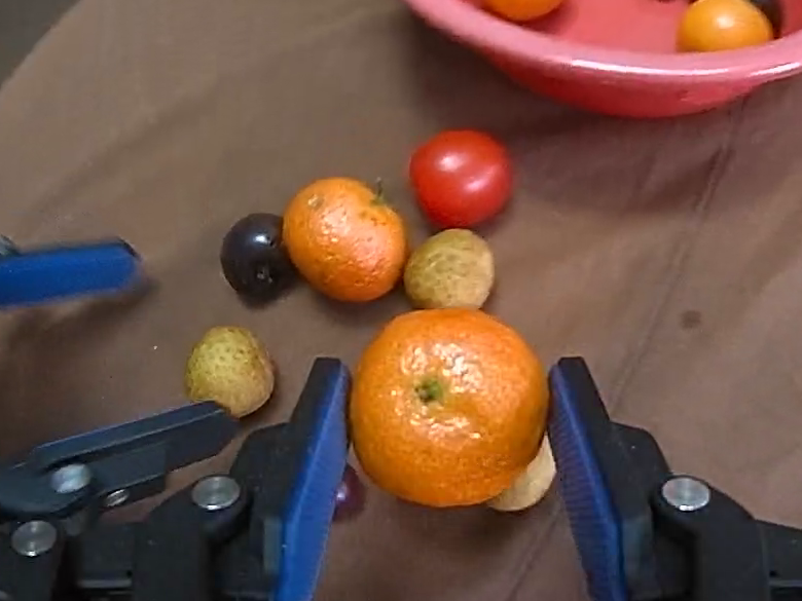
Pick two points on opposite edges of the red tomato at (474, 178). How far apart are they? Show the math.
True span ≈ 3.1 cm
Edges: (410, 178), (511, 178)
Span in pixels = 511 − 410 = 101 px
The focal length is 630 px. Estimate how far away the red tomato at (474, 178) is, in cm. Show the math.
Depth = focal length × true span ÷ span in pixels = 630 × 3.1 ÷ 101 = 19.3 cm
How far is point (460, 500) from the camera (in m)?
0.110
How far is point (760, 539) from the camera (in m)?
0.065
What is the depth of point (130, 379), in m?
0.193
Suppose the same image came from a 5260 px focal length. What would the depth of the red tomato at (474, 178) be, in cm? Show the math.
Depth = focal length × true span ÷ span in pixels = 5260 × 3.1 ÷ 101 = 161.4 cm
